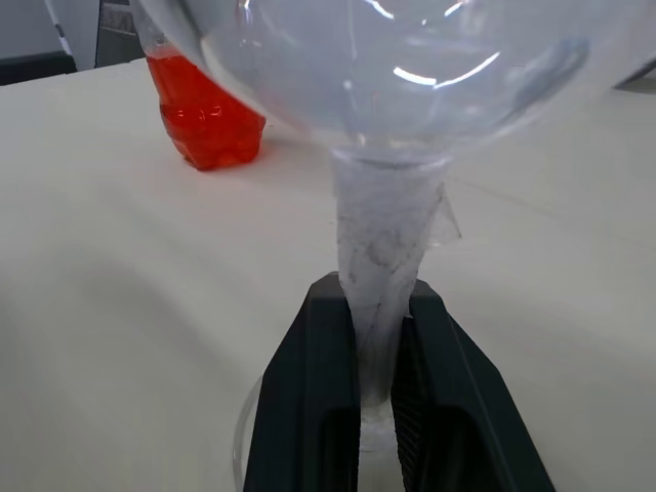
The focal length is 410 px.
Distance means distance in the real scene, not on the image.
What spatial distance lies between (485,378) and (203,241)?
18.4 cm

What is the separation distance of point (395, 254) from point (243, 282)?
0.135 meters

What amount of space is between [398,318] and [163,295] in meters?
0.144

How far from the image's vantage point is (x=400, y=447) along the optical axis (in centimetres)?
7.3

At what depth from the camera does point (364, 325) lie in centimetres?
7.1

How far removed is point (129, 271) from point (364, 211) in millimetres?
176

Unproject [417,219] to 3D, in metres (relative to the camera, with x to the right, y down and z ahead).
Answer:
(0.015, -0.004, 0.065)

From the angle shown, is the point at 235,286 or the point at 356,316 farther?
the point at 235,286

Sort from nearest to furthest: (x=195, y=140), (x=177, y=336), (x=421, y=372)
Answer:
(x=421, y=372) → (x=177, y=336) → (x=195, y=140)

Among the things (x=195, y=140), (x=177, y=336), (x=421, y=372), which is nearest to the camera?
(x=421, y=372)

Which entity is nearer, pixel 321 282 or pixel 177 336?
pixel 321 282

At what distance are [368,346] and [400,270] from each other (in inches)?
0.62

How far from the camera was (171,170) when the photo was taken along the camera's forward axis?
301 millimetres

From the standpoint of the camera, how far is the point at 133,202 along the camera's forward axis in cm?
26.5

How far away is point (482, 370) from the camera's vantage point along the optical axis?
6.3cm

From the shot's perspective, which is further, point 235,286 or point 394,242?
point 235,286

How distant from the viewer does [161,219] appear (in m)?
0.245

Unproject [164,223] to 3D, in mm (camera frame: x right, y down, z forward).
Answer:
(-93, -12, 241)

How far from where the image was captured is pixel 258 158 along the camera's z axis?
1.009 feet

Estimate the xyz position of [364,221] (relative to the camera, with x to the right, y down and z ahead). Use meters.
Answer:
(0.007, -0.003, 0.061)

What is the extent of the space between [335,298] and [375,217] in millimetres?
19

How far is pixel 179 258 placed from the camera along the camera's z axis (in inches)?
8.23

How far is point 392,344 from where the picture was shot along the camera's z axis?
73 millimetres
